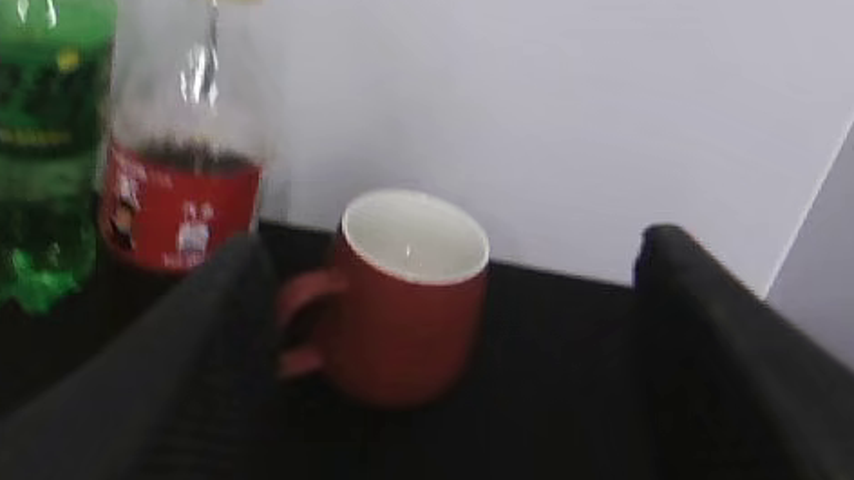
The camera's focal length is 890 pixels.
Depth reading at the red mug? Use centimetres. 40.5 centimeters
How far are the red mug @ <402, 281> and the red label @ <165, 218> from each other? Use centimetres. 10.7 centimeters
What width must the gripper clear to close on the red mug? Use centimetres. 8.7 centimeters
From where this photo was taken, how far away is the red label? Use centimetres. 36.7 centimeters
